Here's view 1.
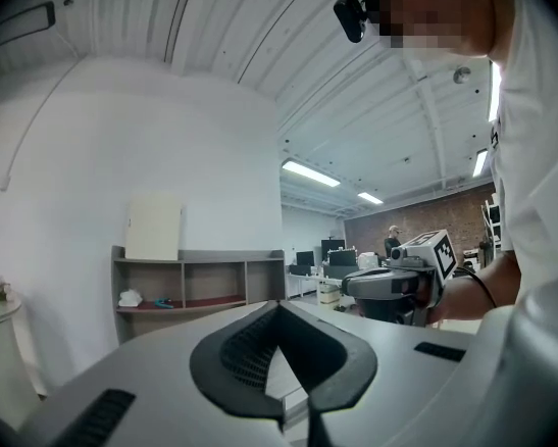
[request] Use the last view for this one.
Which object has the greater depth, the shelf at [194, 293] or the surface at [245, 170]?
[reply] the surface at [245, 170]
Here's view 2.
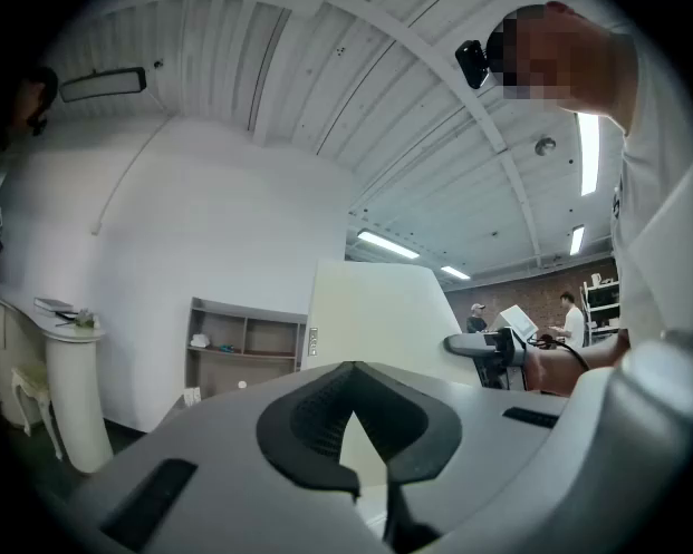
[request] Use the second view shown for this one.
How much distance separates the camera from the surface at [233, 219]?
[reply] roughly 1032 mm
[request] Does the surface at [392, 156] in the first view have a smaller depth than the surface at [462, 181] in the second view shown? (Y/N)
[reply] N
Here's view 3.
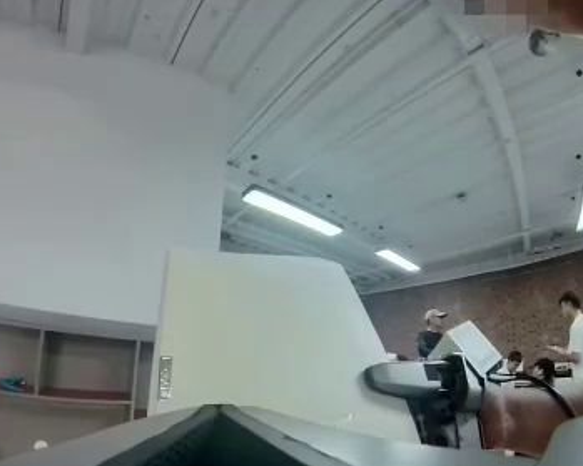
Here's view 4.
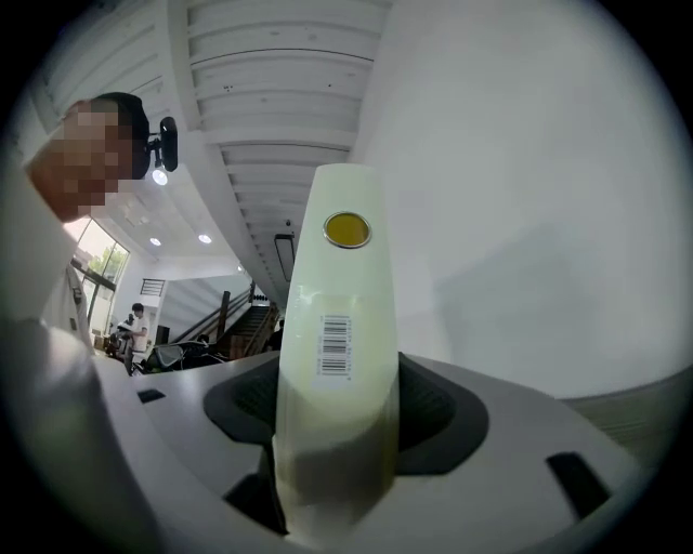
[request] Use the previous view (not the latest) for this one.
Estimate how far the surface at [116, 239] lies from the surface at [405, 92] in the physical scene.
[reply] roughly 2091 mm
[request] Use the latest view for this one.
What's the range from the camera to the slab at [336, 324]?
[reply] roughly 98 mm
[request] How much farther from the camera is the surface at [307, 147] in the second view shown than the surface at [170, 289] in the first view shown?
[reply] 812 mm
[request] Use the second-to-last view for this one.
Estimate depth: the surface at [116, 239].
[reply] roughly 829 mm
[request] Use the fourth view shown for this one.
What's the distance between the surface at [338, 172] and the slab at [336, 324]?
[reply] roughly 129 mm
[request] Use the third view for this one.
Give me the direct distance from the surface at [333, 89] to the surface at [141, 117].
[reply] roughly 1310 mm
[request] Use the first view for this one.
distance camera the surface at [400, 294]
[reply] roughly 165 mm
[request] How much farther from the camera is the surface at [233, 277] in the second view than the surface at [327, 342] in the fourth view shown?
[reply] 880 mm
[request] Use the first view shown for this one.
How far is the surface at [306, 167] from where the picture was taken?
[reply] roughly 2087 mm
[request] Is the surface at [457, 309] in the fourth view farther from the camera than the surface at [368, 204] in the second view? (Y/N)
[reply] N
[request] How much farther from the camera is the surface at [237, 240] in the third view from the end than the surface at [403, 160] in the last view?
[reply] 592 mm
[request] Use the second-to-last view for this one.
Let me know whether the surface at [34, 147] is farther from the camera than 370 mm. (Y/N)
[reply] Y
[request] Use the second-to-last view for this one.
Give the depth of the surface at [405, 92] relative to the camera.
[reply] roughly 1807 mm
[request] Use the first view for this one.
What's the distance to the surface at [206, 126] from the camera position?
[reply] roughly 927 mm
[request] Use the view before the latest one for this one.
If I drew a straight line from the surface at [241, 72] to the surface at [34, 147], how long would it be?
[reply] roughly 1332 mm
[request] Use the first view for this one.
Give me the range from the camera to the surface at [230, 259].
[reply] roughly 782 mm
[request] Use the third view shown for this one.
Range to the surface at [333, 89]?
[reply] roughly 1780 mm
